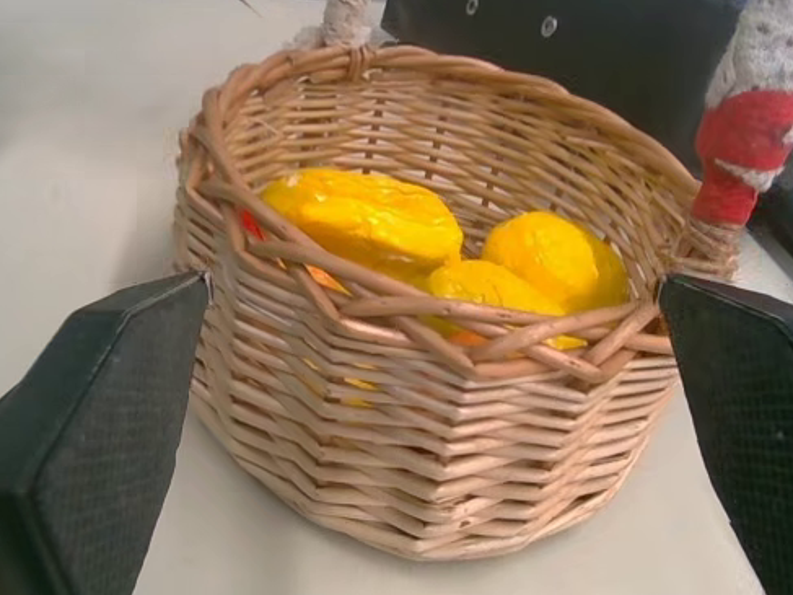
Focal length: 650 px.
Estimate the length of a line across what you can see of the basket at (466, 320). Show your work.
True span ≈ 18.8 cm
Edge pixels: (232, 76), (621, 481)
Apparent span = sqrt((621 - 232)^2 + (481 - 76)^2) = 562 px
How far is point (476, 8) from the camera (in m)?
0.492
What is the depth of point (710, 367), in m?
0.086
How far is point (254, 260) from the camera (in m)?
0.154
